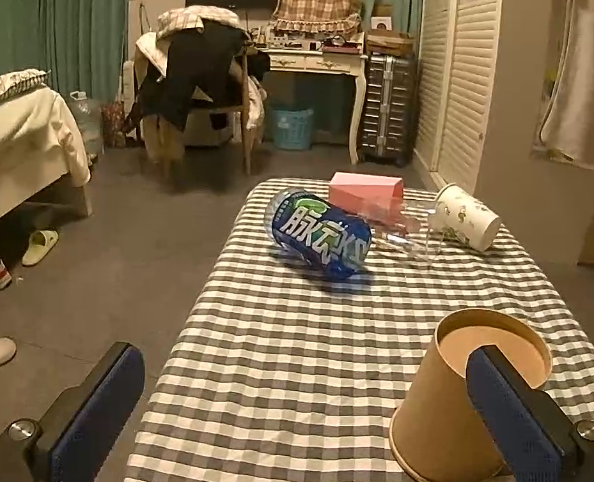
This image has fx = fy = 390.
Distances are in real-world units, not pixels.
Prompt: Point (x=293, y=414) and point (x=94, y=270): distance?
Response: about 4.2 feet

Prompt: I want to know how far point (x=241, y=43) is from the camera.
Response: about 5.4 feet

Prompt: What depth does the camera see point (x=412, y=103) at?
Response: about 7.6 feet

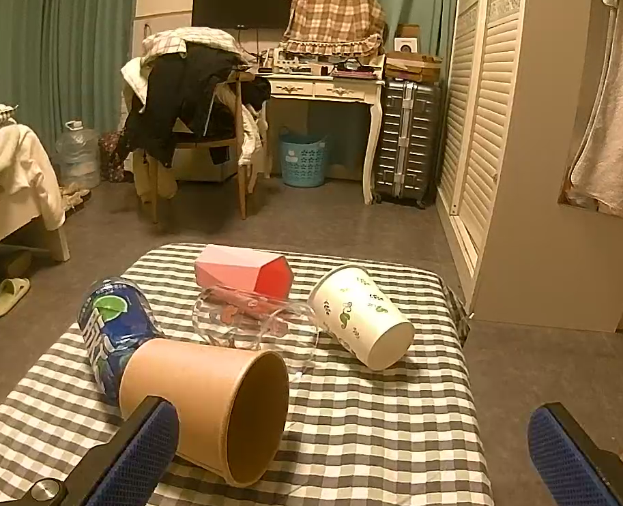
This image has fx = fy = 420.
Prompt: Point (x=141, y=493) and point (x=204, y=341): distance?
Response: about 1.0 feet

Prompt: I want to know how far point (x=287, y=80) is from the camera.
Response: about 7.3 feet

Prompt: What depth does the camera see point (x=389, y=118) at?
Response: about 7.2 feet

